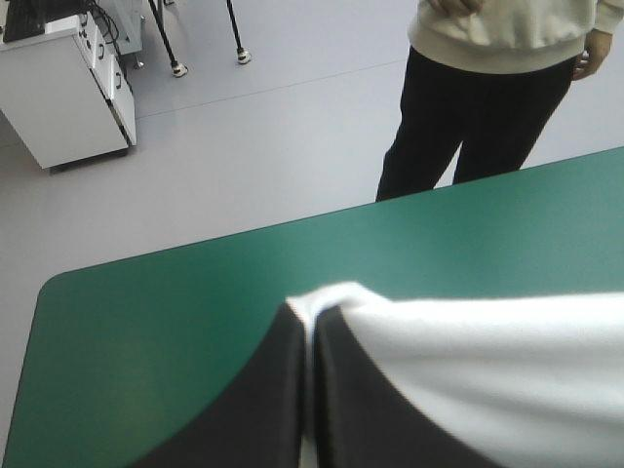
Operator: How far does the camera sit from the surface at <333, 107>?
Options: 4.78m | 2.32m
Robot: 2.32m
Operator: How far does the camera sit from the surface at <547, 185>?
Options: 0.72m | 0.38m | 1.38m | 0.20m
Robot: 0.72m
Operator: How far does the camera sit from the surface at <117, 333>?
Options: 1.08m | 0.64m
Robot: 0.64m
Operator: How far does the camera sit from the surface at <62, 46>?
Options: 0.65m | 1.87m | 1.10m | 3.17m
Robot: 1.87m
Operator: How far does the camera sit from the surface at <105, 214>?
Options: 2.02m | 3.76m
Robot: 2.02m
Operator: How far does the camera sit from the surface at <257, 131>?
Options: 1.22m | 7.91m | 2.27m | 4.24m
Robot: 2.27m
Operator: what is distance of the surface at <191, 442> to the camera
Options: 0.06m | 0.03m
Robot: 0.06m
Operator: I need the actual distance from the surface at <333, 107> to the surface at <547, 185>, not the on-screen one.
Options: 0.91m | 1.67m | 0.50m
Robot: 1.67m
